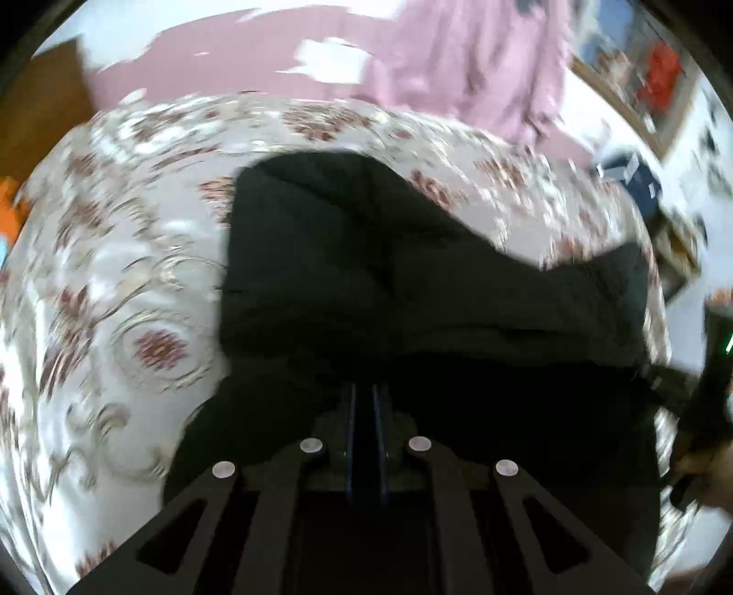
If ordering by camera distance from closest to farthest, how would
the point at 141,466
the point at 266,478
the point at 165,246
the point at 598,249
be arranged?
the point at 266,478 → the point at 141,466 → the point at 165,246 → the point at 598,249

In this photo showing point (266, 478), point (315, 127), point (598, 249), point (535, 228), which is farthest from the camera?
point (598, 249)

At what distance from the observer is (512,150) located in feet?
2.315

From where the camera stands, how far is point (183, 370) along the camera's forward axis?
0.527 ft

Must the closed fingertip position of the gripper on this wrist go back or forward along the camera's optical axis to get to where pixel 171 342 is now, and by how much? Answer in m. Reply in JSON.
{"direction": "forward", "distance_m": 0.038}

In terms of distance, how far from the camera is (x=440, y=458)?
0.237 feet

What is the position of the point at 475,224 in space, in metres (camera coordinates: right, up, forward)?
(0.173, 0.142, 0.387)

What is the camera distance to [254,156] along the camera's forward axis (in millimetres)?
314

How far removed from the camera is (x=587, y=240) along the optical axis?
1.929ft

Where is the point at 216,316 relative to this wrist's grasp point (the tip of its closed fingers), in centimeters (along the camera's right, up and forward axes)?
(-11.0, 3.6, 6.3)

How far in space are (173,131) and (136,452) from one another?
686mm

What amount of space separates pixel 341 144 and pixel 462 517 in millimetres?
585

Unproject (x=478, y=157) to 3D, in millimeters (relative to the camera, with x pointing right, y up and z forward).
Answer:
(302, 418, 599)

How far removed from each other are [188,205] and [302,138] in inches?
14.06

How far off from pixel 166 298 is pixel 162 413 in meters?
0.094

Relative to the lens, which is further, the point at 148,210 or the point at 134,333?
the point at 148,210

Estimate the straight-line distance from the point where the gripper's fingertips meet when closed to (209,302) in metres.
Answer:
0.146

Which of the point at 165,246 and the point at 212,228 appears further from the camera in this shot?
the point at 212,228

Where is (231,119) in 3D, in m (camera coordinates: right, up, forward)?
(-0.291, 0.443, 0.460)

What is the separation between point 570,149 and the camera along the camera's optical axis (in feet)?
2.534

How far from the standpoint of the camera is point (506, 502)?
2.07 inches

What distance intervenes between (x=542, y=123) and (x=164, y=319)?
45.93 inches

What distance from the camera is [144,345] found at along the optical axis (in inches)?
6.27

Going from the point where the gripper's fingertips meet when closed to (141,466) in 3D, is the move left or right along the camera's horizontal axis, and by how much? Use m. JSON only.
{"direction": "left", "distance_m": 0.134}

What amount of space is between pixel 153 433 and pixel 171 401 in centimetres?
2.6

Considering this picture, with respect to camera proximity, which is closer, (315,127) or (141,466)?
(141,466)

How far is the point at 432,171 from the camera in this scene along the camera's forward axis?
0.509 metres
